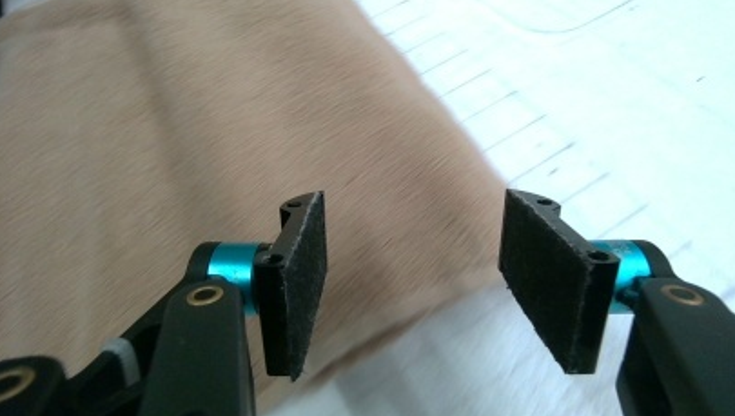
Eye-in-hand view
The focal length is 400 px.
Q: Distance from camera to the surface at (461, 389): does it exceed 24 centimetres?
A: No
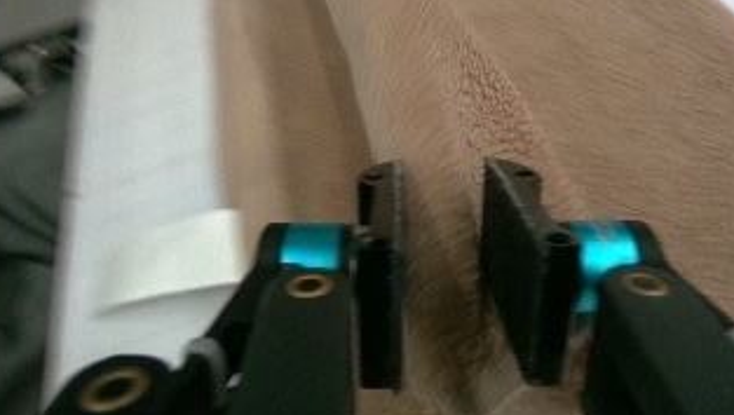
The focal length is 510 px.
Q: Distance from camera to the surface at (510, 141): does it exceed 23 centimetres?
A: No
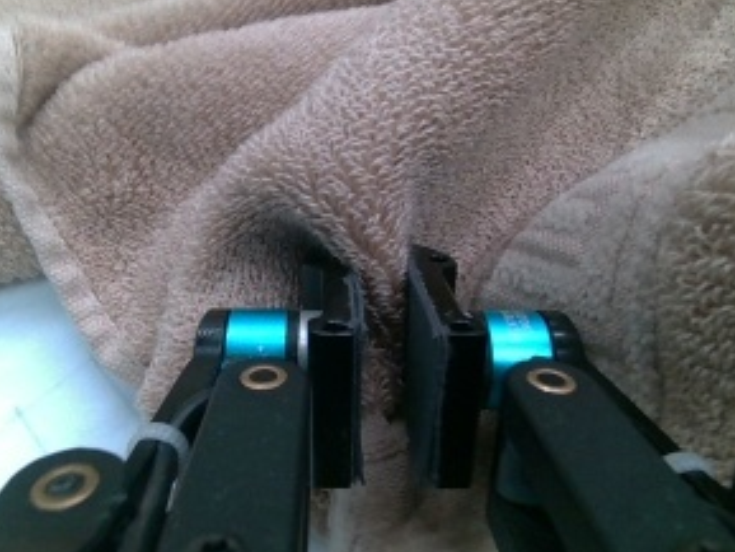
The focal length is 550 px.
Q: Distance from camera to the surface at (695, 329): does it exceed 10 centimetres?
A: No
